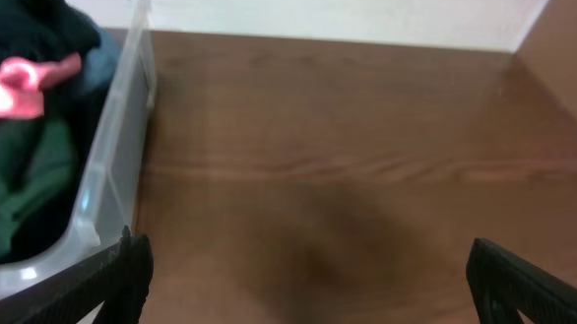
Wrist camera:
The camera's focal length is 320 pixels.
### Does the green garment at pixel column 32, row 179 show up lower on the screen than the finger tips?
no

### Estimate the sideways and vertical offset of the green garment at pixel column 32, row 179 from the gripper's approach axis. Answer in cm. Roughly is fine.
left 21, down 5

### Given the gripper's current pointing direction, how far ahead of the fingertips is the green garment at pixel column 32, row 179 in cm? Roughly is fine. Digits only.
13

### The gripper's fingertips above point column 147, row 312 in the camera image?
yes

